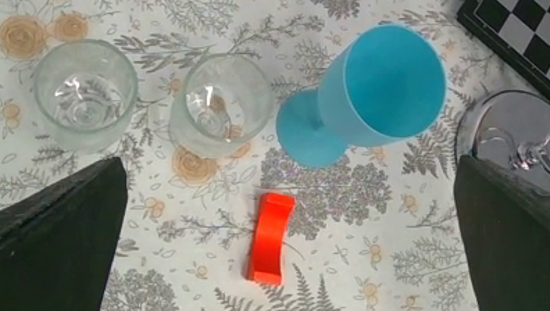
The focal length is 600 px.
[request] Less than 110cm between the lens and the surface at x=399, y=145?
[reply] Yes
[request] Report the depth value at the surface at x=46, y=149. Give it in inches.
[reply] 19.7in
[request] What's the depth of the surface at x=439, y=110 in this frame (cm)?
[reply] 41.9cm
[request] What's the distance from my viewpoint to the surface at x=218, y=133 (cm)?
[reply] 50.6cm
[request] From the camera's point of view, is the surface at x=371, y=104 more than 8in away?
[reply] Yes
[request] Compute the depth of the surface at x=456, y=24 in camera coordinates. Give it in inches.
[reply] 25.2in
